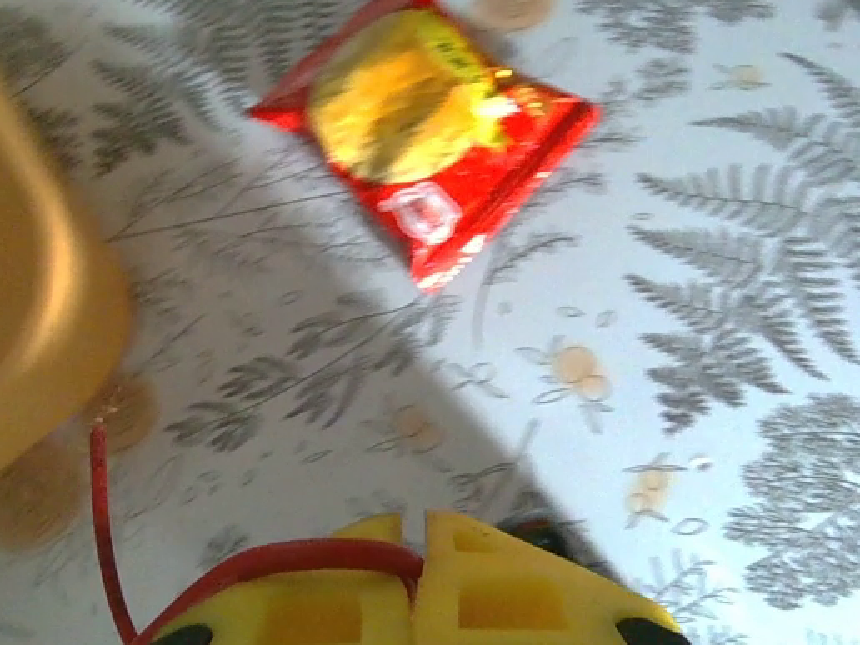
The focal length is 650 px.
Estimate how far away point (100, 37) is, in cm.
27.1
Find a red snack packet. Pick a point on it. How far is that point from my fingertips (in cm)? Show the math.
Where the fingertips would meet: pixel (413, 552), depth ≈ 9.3 cm
Red snack packet: pixel (427, 122), depth ≈ 21.5 cm
Forward = object depth - fingertip depth = 21.5 - 9.3 = 12.2 cm
Right of the fingertips ≈ 0.6 cm
Down from the fingertips ≈ -9.6 cm
Distance = sqrt(forward^2 + right^2 + down^2) = sqrt(12.2^2 + 0.6^2 + (-9.6)^2) = 15.5 cm
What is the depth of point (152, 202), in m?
0.249
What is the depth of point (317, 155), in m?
0.245
